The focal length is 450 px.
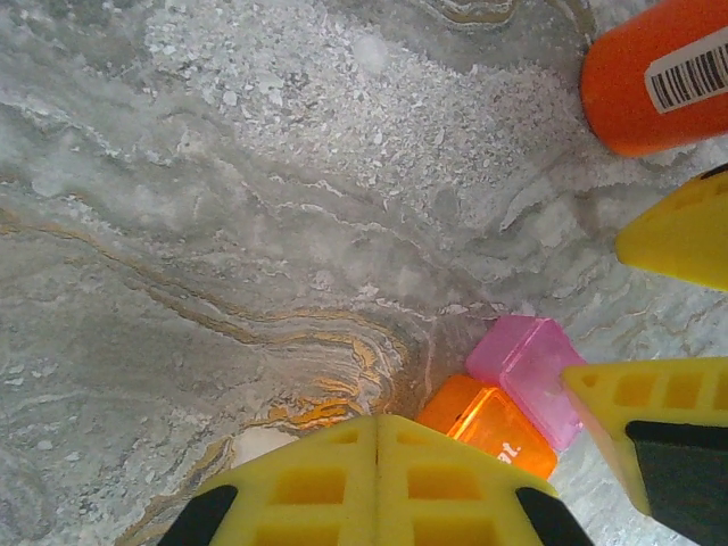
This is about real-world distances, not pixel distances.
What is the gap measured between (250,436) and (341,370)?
3.2 centimetres

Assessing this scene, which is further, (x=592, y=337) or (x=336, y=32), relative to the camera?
(x=592, y=337)

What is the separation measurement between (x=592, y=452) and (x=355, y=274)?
0.127 meters

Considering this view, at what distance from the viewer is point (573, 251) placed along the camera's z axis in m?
0.176

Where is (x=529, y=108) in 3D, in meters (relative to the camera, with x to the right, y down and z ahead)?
(0.060, -0.062, 0.167)

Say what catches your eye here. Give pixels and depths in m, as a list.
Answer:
- pill bottle (654,68): 0.148 m

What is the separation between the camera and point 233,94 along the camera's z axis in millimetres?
125

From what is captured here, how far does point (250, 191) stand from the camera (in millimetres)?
127

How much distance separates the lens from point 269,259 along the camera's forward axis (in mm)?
129

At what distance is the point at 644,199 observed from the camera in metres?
0.192

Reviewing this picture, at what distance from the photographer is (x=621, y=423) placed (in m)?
0.107

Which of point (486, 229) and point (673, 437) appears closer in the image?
point (673, 437)

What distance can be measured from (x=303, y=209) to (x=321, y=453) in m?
0.080

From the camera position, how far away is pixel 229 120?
125 mm

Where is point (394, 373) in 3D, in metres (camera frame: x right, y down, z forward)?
(0.008, 0.033, 0.146)

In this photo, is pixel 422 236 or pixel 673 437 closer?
pixel 673 437

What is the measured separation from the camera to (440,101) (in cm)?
15.2

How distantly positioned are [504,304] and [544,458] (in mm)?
53
